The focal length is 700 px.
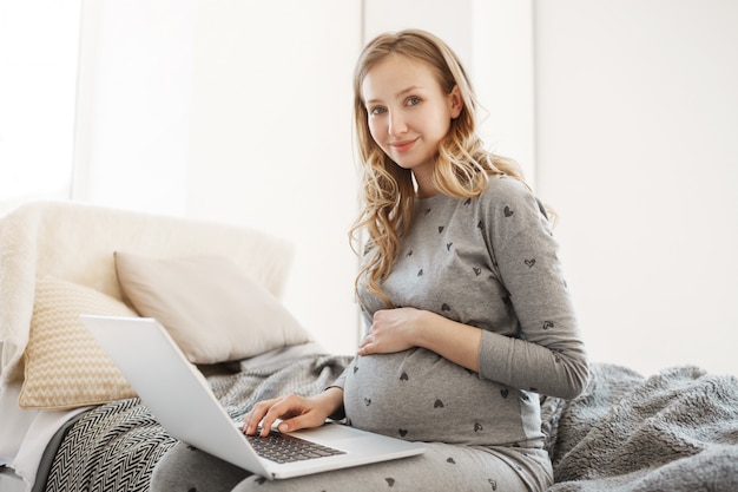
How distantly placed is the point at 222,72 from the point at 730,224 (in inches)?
78.6

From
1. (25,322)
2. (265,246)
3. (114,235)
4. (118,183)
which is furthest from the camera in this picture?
(118,183)

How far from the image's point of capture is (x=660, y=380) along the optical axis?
1.25 metres

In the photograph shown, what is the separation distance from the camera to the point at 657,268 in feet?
9.13

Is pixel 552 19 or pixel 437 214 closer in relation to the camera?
pixel 437 214

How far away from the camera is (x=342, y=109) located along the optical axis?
3.27 meters

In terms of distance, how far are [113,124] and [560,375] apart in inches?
91.4

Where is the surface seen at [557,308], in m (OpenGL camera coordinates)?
(0.25, -0.08, -0.94)

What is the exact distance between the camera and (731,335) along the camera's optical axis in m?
2.62

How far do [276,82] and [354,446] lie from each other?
232 centimetres

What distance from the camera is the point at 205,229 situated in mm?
2115

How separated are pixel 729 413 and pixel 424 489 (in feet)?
1.84

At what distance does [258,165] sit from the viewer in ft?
9.37

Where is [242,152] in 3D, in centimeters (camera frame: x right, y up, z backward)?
(-50, 37, -278)

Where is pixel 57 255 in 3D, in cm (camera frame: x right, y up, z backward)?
(-76, -2, -172)

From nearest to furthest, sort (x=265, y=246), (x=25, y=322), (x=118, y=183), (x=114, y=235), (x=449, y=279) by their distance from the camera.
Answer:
(x=449, y=279), (x=25, y=322), (x=114, y=235), (x=265, y=246), (x=118, y=183)

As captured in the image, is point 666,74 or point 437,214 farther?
point 666,74

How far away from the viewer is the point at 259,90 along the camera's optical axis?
2.88 meters

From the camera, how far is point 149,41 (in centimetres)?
271

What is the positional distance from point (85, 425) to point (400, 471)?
81cm

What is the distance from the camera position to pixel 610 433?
108 centimetres

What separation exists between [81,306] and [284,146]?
155cm

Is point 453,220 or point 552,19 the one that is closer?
point 453,220
